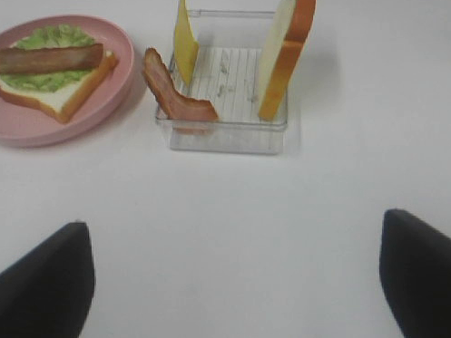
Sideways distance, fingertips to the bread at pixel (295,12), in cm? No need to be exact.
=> right by 7
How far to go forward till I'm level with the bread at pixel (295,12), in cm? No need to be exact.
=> 33
